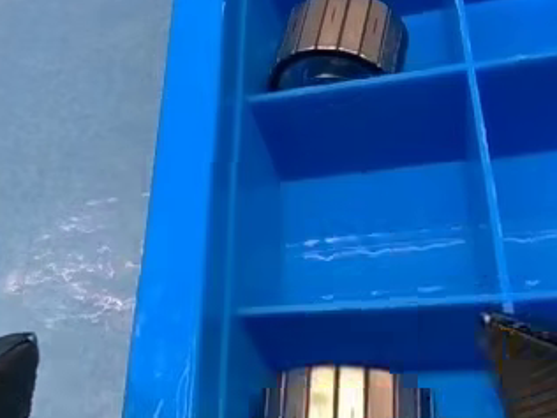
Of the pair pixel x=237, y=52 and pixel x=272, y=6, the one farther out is pixel x=272, y=6.
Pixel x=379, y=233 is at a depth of 20 centimetres.
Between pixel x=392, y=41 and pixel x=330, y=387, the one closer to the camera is pixel x=330, y=387.
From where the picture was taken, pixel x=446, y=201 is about 20 centimetres away.
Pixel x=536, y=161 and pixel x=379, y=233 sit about 5 centimetres from each other.
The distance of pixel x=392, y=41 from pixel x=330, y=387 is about 10 centimetres.
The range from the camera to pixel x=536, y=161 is 20 centimetres.
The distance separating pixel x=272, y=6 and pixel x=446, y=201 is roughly 8 centimetres.
